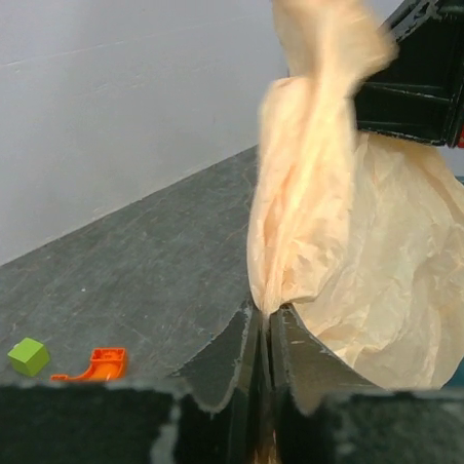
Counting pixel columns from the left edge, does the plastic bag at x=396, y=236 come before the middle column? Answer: No
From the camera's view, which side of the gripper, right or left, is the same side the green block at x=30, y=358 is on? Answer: Left
